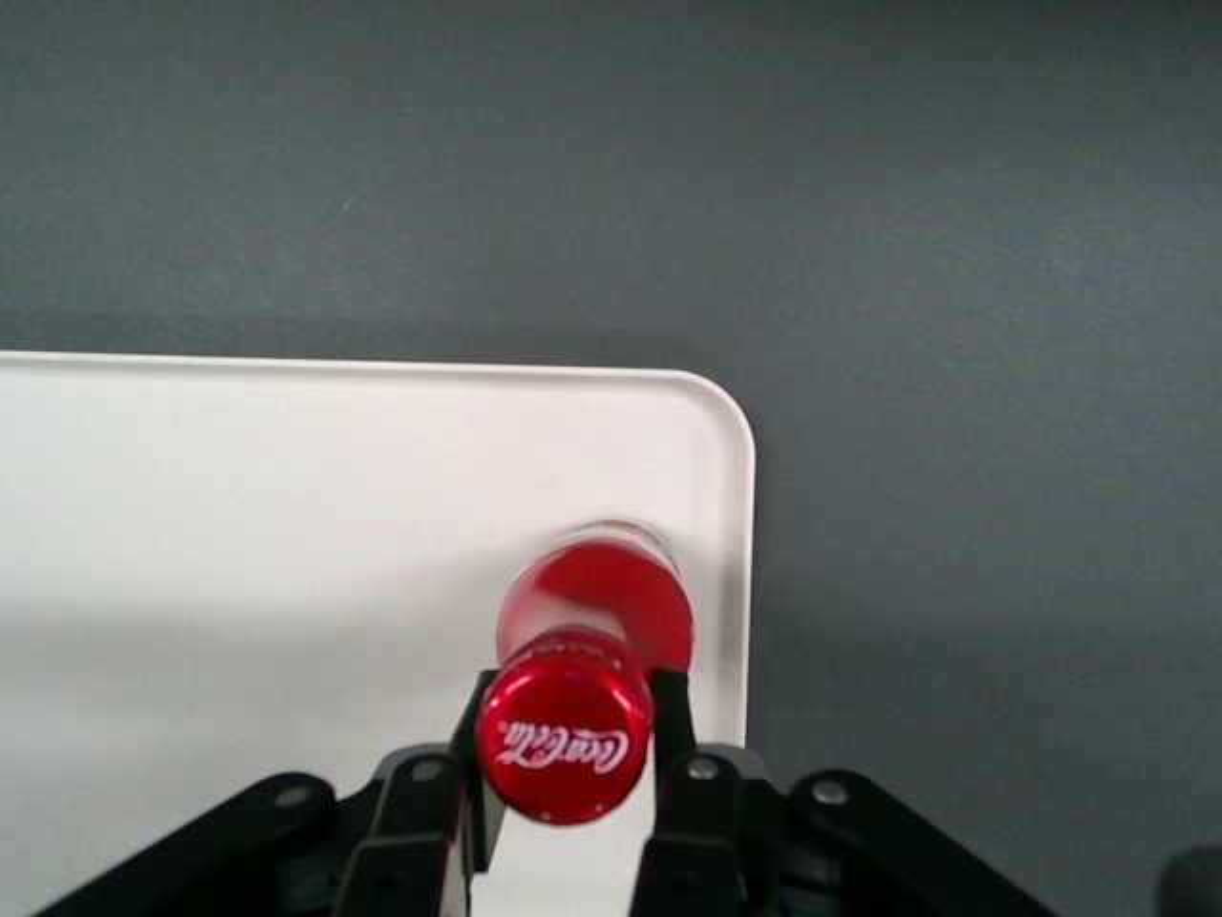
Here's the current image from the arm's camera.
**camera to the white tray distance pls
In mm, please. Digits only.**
306

